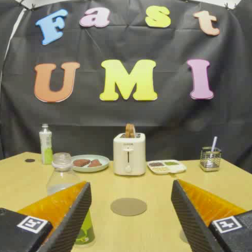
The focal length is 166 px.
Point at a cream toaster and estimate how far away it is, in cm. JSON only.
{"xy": [129, 153], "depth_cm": 60.9}
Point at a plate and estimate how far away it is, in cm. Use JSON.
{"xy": [90, 163], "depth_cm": 73.9}
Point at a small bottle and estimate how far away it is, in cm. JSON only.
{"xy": [45, 144], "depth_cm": 66.5}
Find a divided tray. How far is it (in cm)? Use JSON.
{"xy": [166, 166], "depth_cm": 67.8}
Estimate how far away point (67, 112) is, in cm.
93.5
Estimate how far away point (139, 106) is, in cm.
95.8
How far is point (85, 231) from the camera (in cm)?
19.5
